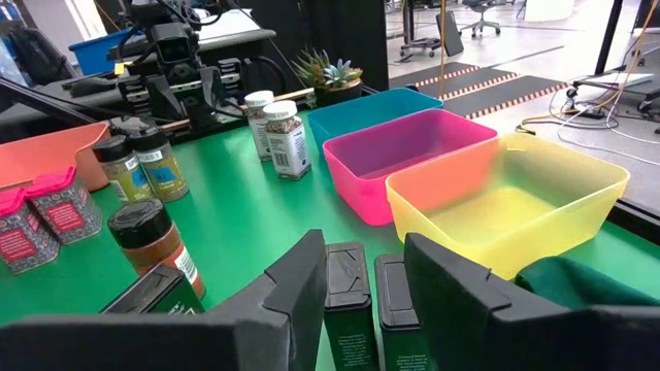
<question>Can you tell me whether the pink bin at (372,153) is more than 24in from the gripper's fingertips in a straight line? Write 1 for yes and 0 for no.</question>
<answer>0</answer>
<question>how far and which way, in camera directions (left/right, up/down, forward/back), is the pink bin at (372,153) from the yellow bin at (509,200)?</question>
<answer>Left by 5.8in, up by 2.5in and forward by 3.4in.</answer>
